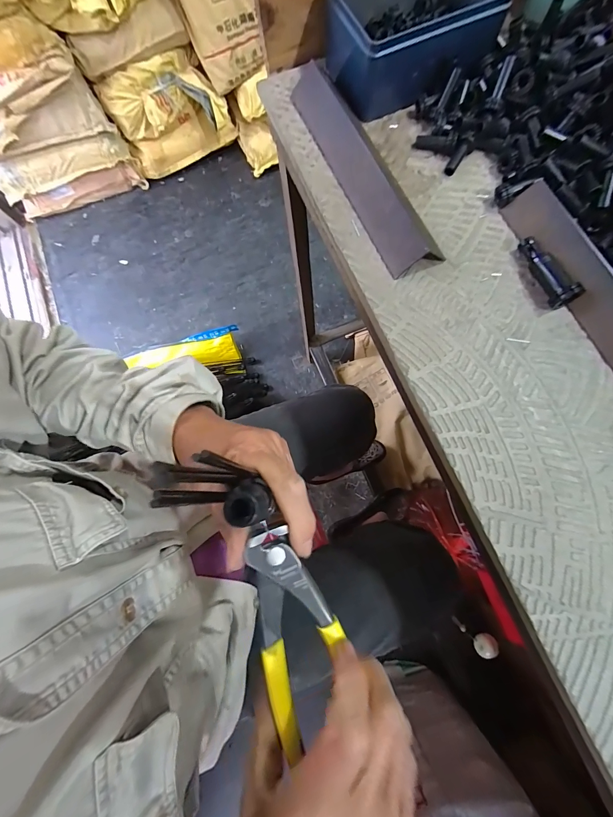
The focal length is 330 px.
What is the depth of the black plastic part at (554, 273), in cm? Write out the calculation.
Opposite edges: (527, 238), (570, 303)
Physical span ~ 6.6 cm
Span in the image = sqrt((570 - 527)**2 + (303 - 238)**2) = 78 px
Distance from the camera = focal length * physical span / span in the image = 330 * 6.6 / 78 = 27.9 cm
